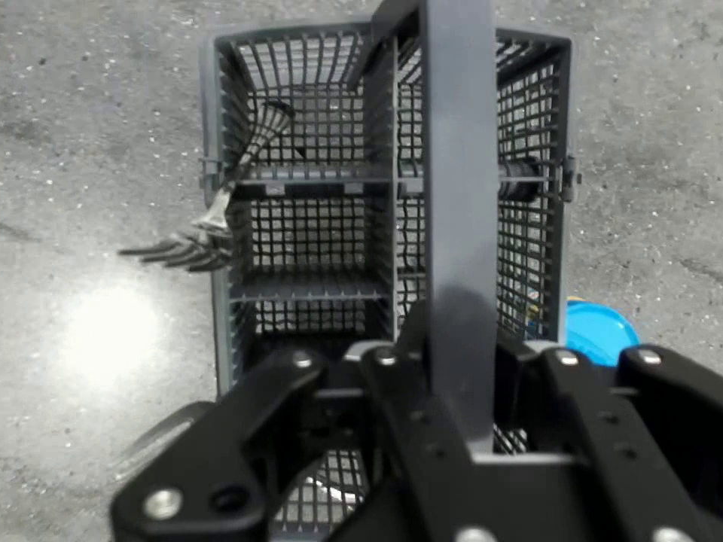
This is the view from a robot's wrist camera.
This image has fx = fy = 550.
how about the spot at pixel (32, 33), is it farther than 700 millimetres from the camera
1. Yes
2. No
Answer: 2. No
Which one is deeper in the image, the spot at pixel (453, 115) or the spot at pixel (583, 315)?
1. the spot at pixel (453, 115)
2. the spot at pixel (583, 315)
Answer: 2. the spot at pixel (583, 315)
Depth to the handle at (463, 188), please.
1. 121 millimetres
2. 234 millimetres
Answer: 1. 121 millimetres
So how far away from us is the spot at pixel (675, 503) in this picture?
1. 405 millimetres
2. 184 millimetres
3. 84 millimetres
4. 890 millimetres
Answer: 3. 84 millimetres
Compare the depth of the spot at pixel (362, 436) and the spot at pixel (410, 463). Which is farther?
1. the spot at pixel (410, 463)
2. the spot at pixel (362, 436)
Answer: 2. the spot at pixel (362, 436)
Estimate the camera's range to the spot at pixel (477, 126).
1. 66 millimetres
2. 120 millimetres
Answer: 2. 120 millimetres
